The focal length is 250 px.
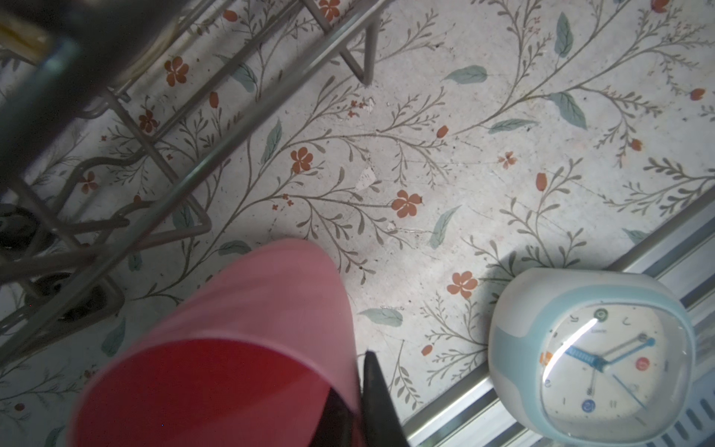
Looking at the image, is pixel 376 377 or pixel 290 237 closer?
pixel 376 377

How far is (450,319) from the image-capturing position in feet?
0.565

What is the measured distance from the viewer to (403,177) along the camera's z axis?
16.5 cm

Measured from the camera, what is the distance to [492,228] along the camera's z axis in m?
0.166

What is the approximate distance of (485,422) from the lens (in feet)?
0.590

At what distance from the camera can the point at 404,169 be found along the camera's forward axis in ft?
0.539

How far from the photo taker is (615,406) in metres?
0.146

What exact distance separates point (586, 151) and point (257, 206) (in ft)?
0.711

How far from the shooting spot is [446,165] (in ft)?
0.536

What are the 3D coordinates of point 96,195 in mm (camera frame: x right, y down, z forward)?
(-178, -18, 171)

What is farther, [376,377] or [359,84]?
[359,84]

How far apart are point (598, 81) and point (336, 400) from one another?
8.69 inches

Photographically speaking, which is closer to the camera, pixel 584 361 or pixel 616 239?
pixel 584 361

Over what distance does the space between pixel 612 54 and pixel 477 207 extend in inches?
4.65

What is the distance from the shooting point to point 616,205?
6.40 inches

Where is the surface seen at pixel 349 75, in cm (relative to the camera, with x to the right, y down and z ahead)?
(-0.5, -8.8, 16.0)

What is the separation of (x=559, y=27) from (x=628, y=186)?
10.4 centimetres
